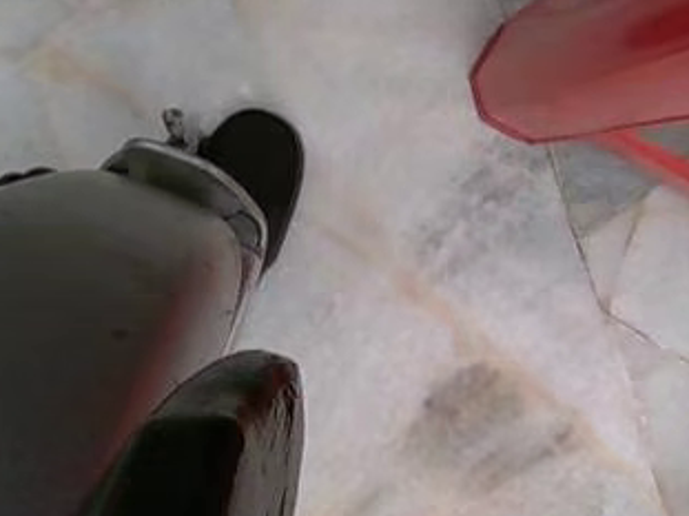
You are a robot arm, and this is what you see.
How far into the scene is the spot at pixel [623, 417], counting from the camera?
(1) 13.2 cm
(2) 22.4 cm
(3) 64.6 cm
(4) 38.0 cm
3
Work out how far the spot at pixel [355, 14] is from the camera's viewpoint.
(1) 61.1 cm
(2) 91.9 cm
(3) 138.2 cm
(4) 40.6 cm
1
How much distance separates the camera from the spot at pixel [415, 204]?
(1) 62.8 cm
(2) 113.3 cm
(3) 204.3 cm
1
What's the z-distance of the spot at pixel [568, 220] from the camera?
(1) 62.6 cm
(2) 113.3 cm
1
